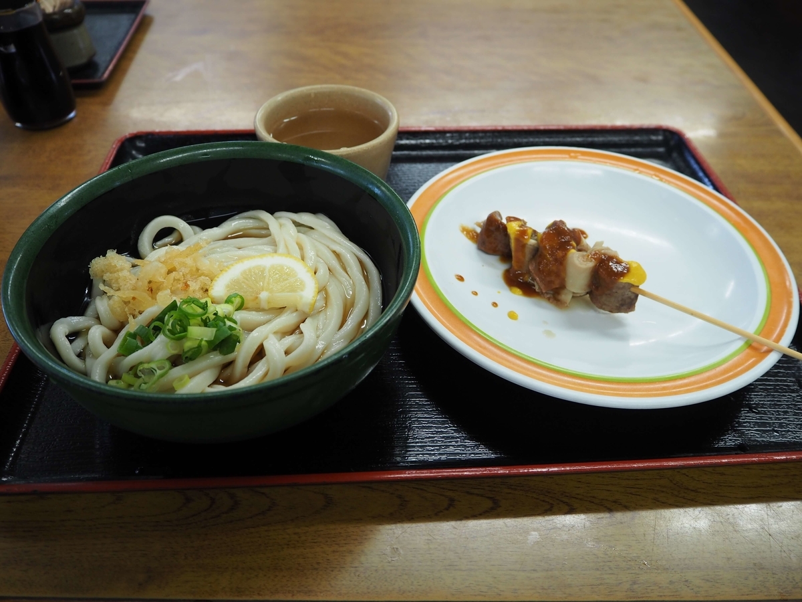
the beige ceramic cup at pixel (x=340, y=102) overall length	0.08 meters.
the lemon slice at pixel (x=268, y=282) size along longest axis	0.05 meters.
measured distance the beige ceramic cup at pixel (x=340, y=102) to the lemon slice at pixel (x=268, y=282)	0.15 meters.
